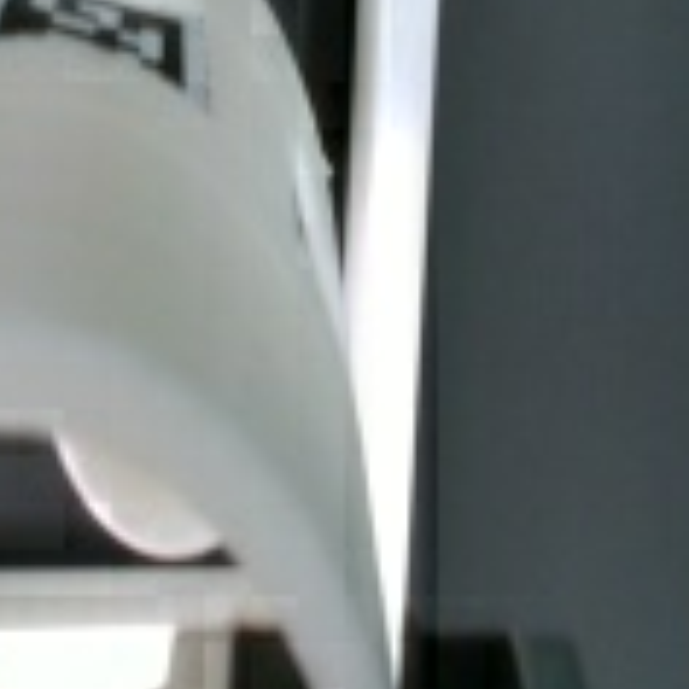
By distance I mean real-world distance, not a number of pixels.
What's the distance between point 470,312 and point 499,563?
2.3 in

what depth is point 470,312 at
13.9 in

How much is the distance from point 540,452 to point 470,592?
1.6 in

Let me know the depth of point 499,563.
14.5 in

